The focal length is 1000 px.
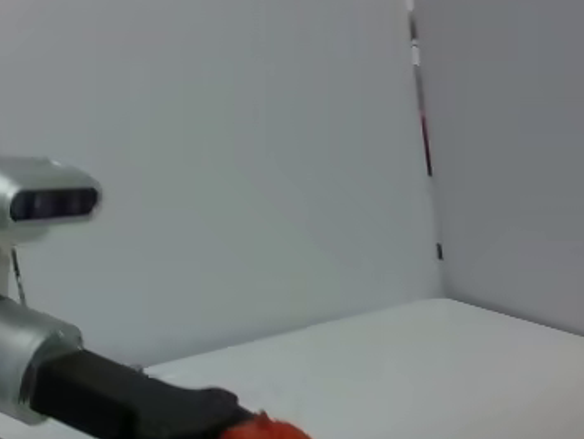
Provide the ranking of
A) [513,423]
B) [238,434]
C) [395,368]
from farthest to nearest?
[395,368]
[513,423]
[238,434]

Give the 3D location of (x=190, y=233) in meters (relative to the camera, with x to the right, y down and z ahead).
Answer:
(-0.093, 0.013, 0.911)

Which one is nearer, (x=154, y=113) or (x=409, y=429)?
(x=409, y=429)

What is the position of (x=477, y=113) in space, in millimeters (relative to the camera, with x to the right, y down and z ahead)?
(160, -92, 890)

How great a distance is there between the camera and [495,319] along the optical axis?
2.938 ft

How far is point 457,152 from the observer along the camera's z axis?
93.0 cm

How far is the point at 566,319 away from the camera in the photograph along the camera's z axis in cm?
82.8

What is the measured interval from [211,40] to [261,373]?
301 mm

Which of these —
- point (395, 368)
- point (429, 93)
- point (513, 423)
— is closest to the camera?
point (513, 423)

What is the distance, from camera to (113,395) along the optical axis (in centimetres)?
49.4

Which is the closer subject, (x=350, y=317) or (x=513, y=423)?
(x=513, y=423)

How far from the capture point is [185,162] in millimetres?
901

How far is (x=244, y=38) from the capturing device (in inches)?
35.71

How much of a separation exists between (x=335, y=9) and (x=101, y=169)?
262 mm

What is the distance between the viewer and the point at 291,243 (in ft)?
3.10

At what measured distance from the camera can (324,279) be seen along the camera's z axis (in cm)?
96.1

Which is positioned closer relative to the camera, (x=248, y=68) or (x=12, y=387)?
(x=12, y=387)

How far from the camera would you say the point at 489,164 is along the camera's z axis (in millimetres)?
888

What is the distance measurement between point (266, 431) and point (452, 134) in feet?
1.70

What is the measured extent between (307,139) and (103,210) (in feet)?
0.67

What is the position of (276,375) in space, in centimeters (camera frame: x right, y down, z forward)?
(-1.3, 12.8, 81.7)

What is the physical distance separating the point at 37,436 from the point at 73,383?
0.26m

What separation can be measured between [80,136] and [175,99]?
0.301ft
